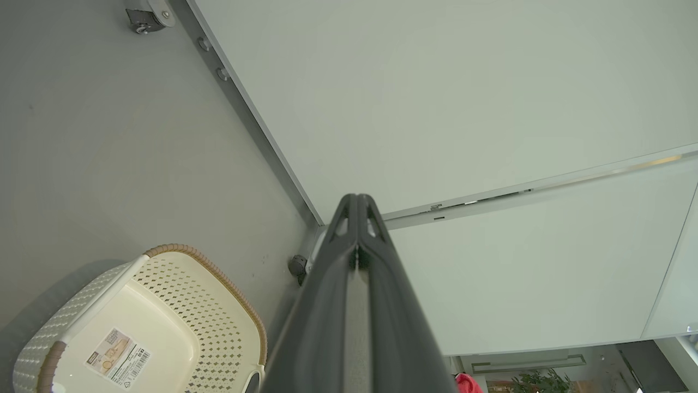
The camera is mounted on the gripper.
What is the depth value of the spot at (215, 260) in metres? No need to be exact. 0.61
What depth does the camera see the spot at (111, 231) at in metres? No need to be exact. 0.44
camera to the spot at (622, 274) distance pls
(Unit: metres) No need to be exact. 0.94
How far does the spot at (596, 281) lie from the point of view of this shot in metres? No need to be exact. 0.98
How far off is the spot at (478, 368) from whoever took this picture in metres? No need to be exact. 4.29
